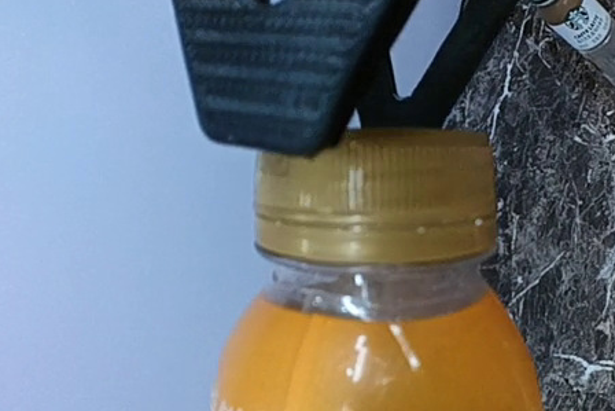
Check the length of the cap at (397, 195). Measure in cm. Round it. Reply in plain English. End to end, the cap at (397, 195) spans about 4 centimetres.
